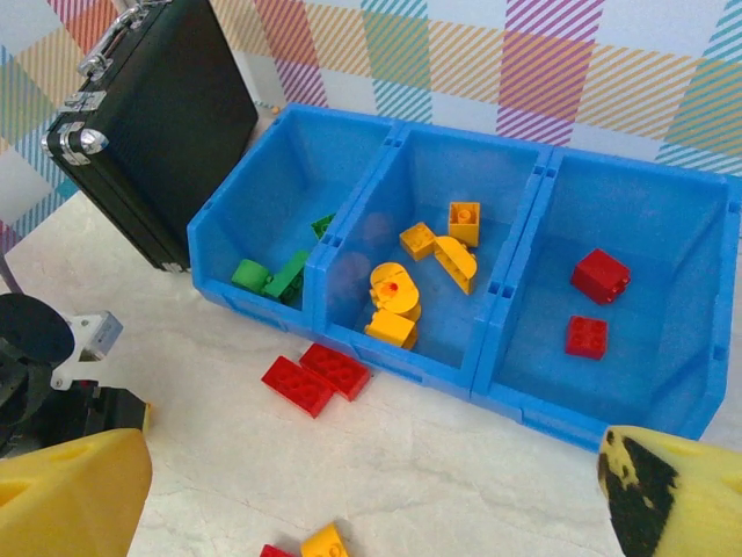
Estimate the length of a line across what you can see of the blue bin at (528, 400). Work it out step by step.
True size ≈ 24.7 cm
Opposite edges: (588, 448), (638, 162)
Apparent size = sqrt((638 - 588)^2 + (448 - 162)^2) = 290 px
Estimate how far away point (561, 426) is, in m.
0.35
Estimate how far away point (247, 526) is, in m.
0.40
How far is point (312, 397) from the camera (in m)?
0.43
